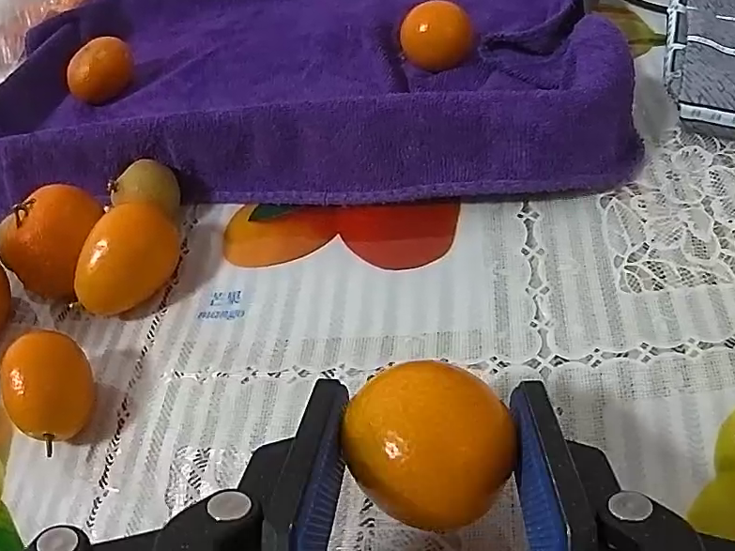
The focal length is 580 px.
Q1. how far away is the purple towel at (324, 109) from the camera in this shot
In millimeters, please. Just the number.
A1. 179

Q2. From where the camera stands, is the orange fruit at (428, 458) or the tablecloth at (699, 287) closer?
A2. orange fruit

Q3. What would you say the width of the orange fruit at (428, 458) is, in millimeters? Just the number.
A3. 34

